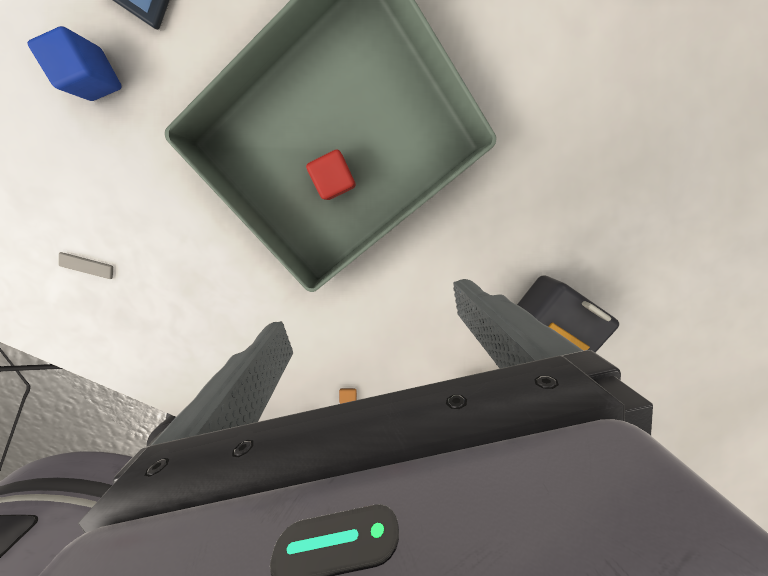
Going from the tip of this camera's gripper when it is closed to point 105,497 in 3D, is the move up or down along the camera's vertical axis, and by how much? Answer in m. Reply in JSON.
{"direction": "down", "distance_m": 0.026}

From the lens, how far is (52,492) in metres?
0.33

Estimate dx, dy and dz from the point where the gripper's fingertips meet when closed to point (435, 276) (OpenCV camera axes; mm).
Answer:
(67, -33, 139)

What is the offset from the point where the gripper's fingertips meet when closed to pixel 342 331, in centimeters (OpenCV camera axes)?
(-4.1, 3.2, 15.4)

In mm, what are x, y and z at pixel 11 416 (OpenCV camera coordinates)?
(-1596, 550, 1220)

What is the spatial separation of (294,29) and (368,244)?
18.6 centimetres

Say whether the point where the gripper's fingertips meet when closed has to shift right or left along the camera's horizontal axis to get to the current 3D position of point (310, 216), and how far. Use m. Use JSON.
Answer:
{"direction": "left", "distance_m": 0.068}

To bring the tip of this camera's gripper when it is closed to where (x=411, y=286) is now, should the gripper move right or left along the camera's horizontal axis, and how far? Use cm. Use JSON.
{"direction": "right", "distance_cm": 4.0}

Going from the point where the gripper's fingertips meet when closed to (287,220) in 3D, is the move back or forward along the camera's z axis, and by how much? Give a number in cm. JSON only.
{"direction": "forward", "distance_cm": 11.0}

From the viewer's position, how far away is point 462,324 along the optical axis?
13.49 inches

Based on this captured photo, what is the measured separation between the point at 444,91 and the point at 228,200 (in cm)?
21.9

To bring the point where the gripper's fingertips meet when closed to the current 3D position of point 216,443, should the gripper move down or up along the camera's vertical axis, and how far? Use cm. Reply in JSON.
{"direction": "down", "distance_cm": 1.8}

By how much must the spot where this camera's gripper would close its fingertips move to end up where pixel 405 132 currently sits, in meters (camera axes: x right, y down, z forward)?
(0.029, -0.170, 0.092)

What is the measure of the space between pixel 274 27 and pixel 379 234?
6.93 inches

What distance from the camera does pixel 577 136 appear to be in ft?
0.95

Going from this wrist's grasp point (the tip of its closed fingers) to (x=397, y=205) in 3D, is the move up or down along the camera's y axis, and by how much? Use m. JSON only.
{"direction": "up", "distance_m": 0.105}

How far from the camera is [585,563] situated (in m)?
0.03

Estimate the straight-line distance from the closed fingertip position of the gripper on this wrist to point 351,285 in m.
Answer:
0.14

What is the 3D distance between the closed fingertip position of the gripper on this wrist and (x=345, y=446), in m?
0.13

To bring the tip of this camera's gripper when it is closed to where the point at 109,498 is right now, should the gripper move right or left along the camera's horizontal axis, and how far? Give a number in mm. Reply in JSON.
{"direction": "left", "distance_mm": 50}
